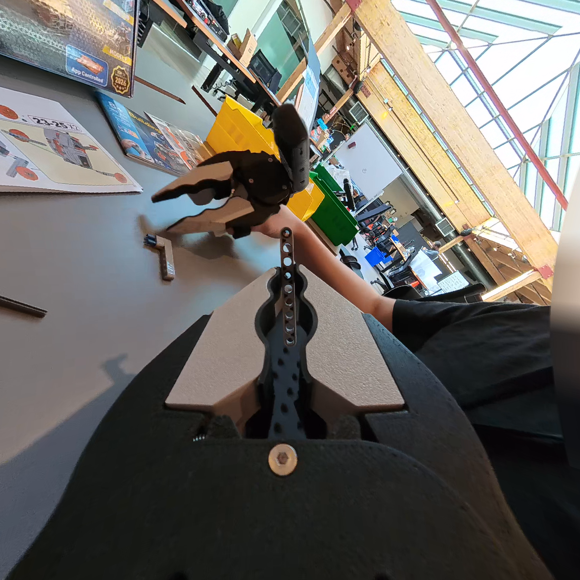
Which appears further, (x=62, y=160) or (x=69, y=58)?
(x=69, y=58)

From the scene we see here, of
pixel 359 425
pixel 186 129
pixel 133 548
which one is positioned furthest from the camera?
pixel 186 129

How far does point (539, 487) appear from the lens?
19.0 cm

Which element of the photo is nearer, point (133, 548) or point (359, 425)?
point (133, 548)

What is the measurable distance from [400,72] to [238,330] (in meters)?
6.92

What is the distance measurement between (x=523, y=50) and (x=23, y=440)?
8136mm

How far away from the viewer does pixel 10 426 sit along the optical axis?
0.395ft

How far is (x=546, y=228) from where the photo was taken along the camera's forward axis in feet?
16.15

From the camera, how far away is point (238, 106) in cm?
56.1

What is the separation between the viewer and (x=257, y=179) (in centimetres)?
30.4

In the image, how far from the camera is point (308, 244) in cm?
40.7

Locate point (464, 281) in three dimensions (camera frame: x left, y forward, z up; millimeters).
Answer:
(-2493, 3483, 115)

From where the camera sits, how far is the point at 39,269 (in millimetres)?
168

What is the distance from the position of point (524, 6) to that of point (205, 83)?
601.7 cm

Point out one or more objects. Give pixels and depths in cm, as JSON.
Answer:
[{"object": "dark axle", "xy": [22, 309], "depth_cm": 14.7}, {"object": "green bin", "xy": [332, 207], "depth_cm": 89.8}]

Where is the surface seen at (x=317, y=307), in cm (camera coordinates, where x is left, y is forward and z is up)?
(-1.1, 9.9, -0.7)

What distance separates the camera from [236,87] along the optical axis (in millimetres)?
4299

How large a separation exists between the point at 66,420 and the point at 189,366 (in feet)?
0.40
